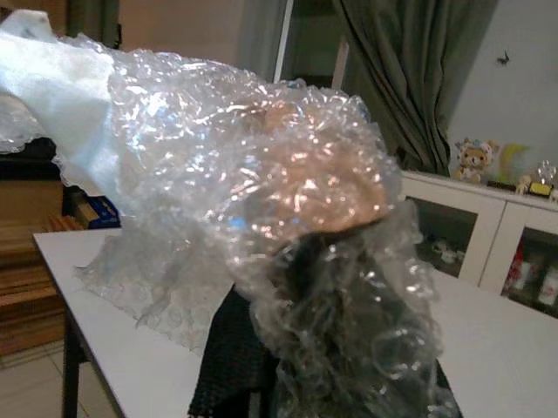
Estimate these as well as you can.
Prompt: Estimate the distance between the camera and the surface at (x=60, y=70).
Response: 9.1 centimetres

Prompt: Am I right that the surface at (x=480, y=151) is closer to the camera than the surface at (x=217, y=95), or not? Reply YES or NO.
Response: NO

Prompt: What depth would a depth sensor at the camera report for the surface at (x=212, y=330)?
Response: 6.9 centimetres

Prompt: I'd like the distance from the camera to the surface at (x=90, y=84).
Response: 9.0 centimetres

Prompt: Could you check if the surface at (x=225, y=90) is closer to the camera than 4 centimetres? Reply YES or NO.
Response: NO

